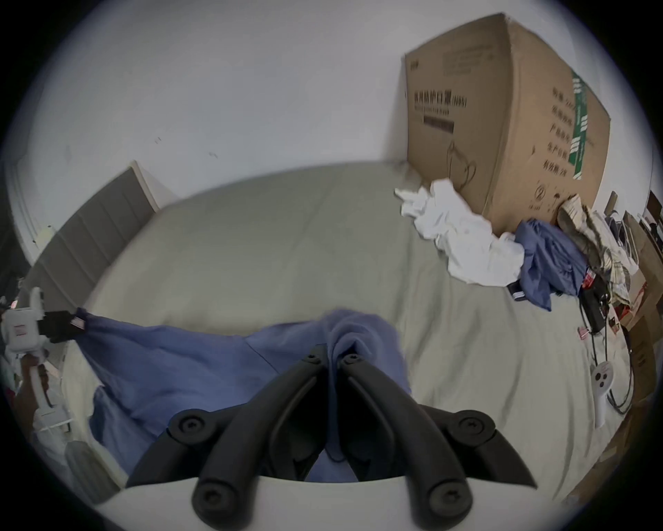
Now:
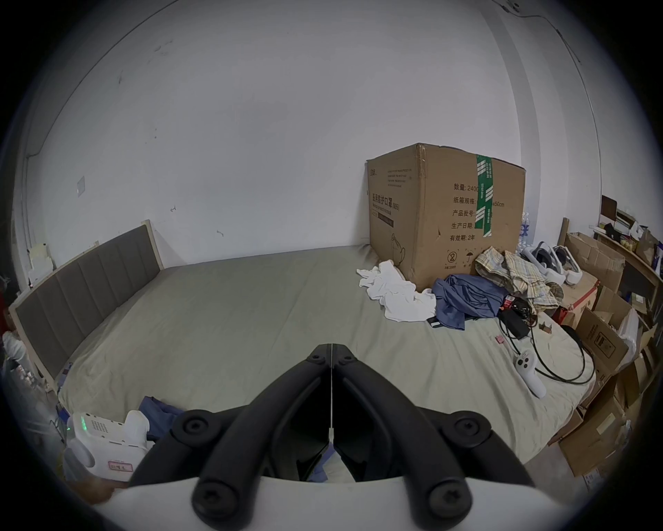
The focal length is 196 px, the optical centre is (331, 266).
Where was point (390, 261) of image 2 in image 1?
[448, 182]
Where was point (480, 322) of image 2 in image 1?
[563, 301]
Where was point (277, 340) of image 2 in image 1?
[265, 307]
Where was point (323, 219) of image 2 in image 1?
[345, 125]
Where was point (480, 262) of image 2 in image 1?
[568, 211]
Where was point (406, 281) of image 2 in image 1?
[476, 216]
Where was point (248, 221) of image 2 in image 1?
[246, 134]
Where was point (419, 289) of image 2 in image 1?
[496, 232]
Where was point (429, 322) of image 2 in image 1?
[510, 290]
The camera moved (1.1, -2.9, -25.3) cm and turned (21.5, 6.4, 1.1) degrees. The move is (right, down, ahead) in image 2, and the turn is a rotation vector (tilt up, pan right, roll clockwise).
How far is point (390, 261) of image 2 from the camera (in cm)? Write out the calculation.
In image 1: (448, 182)
Lens distortion: too large to triangulate
Estimated depth ≈ 72.9 cm
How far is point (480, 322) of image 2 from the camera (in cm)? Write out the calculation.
In image 1: (563, 301)
Lens distortion: too large to triangulate
Estimated depth ≈ 46.5 cm
